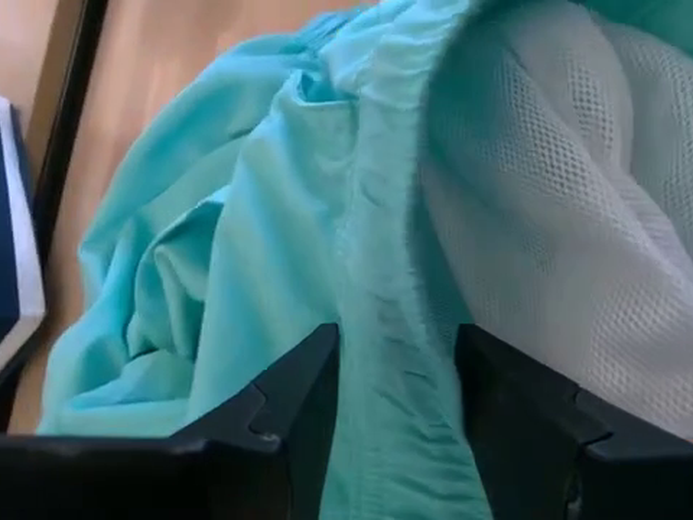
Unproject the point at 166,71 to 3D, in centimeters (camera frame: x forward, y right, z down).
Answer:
(39.9, -15.5, -16.2)

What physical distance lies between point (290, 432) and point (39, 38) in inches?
27.50

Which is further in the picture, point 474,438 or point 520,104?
point 520,104

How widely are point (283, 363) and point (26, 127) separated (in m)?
0.60

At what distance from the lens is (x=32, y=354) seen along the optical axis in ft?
1.45

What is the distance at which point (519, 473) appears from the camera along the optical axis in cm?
7.2

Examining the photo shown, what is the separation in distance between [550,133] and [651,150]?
0.126 feet

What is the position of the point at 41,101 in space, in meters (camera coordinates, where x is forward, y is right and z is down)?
(0.540, -0.358, -0.185)

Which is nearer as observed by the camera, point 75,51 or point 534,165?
point 534,165

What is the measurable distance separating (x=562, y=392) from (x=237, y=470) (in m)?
0.05

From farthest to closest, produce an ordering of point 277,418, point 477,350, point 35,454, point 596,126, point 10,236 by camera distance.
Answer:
point 10,236, point 596,126, point 477,350, point 277,418, point 35,454

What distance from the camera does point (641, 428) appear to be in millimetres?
61

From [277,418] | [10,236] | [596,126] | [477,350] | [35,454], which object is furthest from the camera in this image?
[10,236]

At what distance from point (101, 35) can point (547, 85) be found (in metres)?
0.54

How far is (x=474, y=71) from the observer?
125 millimetres

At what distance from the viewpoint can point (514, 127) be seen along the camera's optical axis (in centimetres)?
11.9

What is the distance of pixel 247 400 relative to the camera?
0.222 ft

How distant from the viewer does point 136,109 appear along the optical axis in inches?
16.54

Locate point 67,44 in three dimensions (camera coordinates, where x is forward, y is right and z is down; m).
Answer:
(0.553, -0.335, -0.259)

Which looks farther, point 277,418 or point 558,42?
point 558,42

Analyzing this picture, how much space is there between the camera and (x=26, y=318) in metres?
0.39

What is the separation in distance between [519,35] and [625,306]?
75 millimetres

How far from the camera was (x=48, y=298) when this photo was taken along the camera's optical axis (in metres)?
0.45
